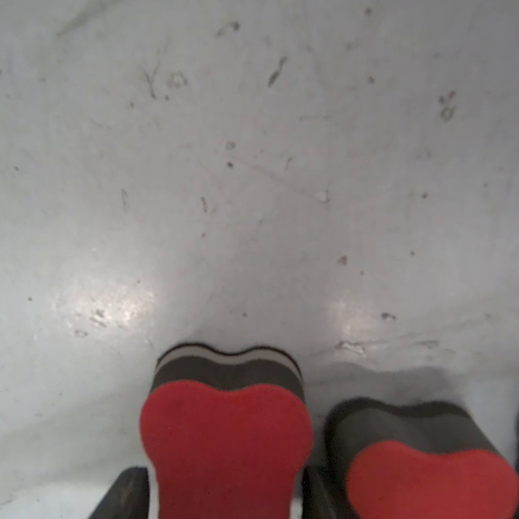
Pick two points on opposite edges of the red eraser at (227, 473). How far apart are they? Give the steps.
True span ≈ 3.2 cm
Edge pixels: (156, 473), (297, 473)
Span in the image = 297 - 156 = 141 px
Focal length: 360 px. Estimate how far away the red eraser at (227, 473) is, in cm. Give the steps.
Depth = focal length * true span / span in the image = 360 * 3.2 / 141 = 8.2 cm
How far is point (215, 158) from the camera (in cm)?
8.0
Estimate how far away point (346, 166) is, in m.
0.079
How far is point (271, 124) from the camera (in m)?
0.078
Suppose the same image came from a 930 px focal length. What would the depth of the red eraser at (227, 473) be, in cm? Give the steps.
Depth = focal length * true span / span in the image = 930 * 3.2 / 141 = 21.1 cm
